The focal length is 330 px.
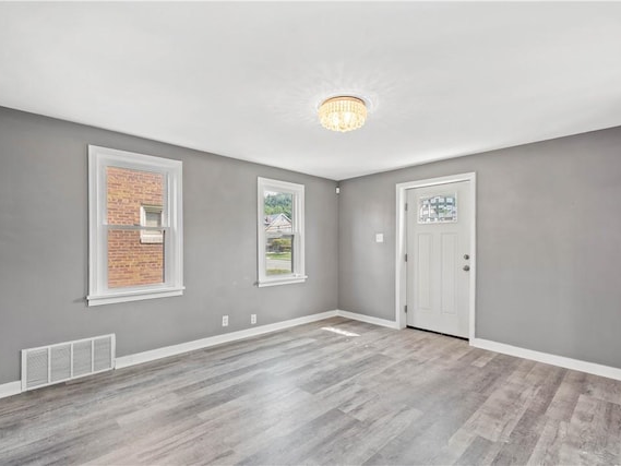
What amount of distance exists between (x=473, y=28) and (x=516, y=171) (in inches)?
102

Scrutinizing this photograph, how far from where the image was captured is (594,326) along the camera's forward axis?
3.29 m

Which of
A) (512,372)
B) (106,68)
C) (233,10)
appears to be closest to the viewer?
(233,10)

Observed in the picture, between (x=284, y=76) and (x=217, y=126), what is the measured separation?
118 centimetres

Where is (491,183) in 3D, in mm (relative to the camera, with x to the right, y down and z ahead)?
(2200, -595, 4019)

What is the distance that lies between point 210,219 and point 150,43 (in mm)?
2444

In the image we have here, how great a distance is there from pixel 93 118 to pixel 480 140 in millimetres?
3886

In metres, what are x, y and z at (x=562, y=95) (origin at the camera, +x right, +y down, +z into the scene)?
(1.93, -1.05, 2.53)

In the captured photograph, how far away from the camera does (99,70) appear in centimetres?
217

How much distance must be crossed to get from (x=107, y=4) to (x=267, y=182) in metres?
3.22

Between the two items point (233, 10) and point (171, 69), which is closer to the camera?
point (233, 10)

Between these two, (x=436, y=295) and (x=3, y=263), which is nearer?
(x=3, y=263)

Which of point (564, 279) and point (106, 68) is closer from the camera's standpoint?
point (106, 68)

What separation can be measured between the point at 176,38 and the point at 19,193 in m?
2.15

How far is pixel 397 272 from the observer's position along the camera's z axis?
16.4 ft

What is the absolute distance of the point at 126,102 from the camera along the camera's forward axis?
2.66 meters

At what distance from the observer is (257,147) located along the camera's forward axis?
3.90 m

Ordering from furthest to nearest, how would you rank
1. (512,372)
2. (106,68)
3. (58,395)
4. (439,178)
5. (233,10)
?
(439,178) → (512,372) → (58,395) → (106,68) → (233,10)

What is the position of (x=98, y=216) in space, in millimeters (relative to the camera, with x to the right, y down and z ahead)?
(-2081, -160, 3234)

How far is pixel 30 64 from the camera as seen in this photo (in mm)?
2109

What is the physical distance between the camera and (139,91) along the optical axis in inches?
97.2

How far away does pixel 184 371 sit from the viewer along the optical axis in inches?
129

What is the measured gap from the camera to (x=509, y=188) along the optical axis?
3.88 meters
